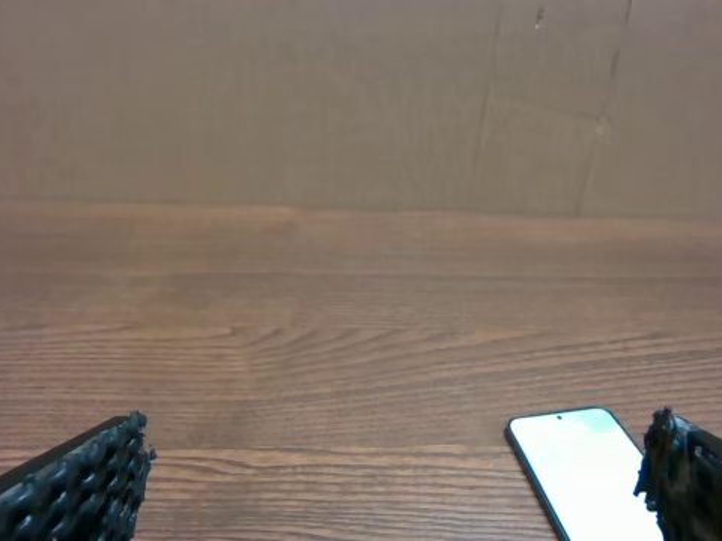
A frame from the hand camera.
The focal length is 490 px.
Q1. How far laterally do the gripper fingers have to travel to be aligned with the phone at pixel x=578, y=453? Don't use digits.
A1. One hundred twenty-two millimetres to the right.

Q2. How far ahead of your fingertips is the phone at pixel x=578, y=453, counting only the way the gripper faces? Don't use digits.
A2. One hundred forty-nine millimetres.

